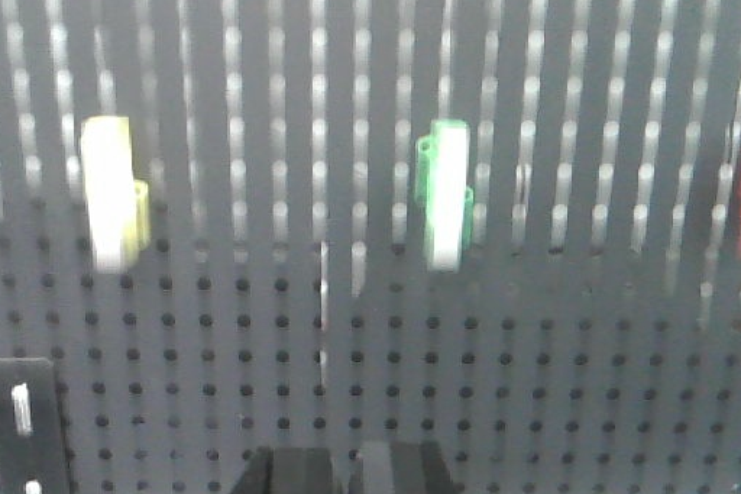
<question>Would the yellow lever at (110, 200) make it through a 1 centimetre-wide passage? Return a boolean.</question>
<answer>false</answer>
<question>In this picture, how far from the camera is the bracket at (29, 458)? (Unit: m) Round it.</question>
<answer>roughly 0.32 metres</answer>
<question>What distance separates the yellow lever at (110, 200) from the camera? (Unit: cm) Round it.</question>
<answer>roughly 27 centimetres</answer>
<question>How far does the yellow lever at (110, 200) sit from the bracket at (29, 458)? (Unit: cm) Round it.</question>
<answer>roughly 13 centimetres</answer>
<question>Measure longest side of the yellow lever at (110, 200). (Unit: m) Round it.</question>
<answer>roughly 0.06 metres</answer>
